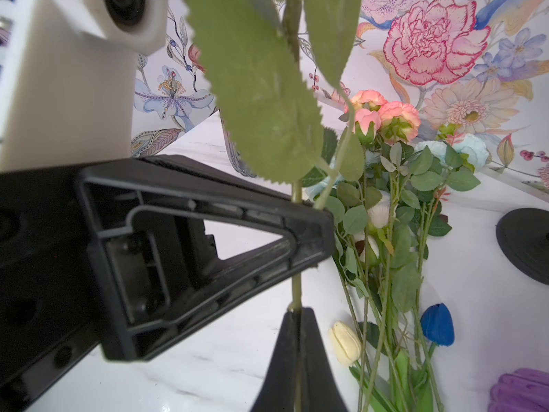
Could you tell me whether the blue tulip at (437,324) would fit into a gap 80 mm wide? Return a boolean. True
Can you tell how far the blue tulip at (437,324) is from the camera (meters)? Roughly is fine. Roughly 0.27 m
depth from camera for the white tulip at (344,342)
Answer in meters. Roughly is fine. Roughly 0.27 m
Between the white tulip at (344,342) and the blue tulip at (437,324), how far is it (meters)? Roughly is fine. Roughly 0.11 m
